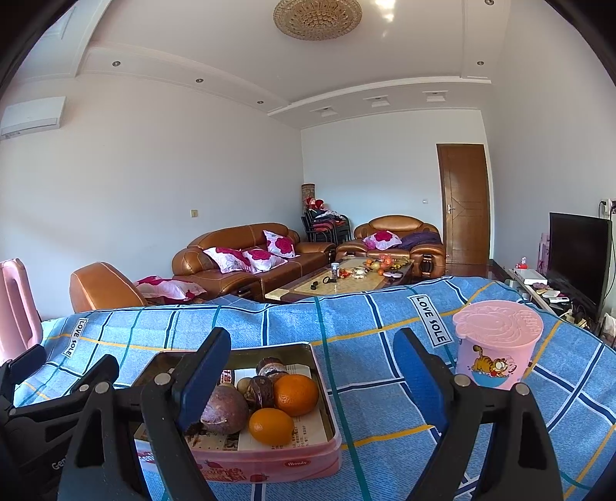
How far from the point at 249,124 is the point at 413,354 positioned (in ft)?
13.08

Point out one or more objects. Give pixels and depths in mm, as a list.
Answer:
- shallow pink rectangular metal tin (270, 464): 121 mm
- cartoon orange cat (490, 365): 156 mm

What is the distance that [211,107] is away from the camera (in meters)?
2.54

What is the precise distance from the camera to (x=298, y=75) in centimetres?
247.1

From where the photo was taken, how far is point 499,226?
2.96 metres

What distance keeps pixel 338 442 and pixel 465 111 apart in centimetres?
485.5

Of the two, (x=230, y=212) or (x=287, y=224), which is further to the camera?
(x=287, y=224)

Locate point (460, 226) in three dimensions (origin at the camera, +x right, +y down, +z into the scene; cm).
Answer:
(261.6, -67.3, 348.8)

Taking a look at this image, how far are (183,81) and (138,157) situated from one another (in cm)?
118.2

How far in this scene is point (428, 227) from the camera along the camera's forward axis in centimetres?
336.3

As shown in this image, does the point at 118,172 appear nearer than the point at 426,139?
Yes

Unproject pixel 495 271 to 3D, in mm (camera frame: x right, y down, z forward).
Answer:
(3000, 92, 2982)

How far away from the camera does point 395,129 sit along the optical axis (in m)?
3.60

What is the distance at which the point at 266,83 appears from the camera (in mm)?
2576

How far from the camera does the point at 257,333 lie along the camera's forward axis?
1.017 ft

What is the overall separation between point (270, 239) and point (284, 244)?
20.0 cm

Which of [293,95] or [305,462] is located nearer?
[305,462]

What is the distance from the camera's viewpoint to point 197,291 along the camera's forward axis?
1.53 metres
